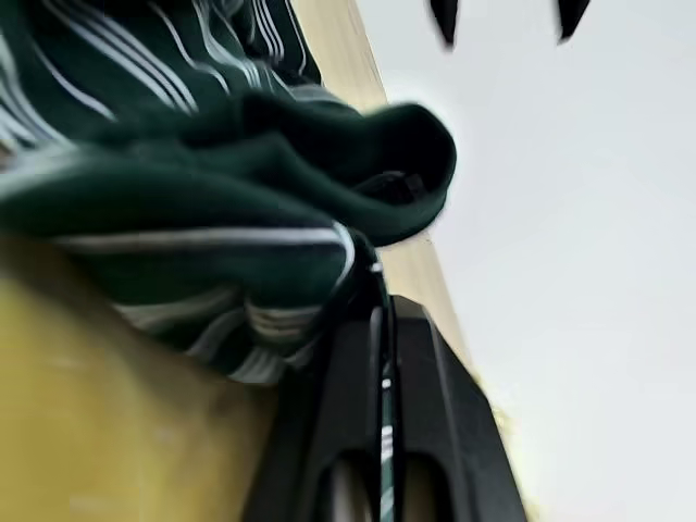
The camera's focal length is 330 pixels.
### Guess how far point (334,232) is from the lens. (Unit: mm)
67

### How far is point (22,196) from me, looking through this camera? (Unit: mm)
66

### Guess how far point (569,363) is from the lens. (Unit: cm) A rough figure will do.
55

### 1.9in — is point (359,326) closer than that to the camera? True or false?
false

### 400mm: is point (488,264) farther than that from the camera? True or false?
true

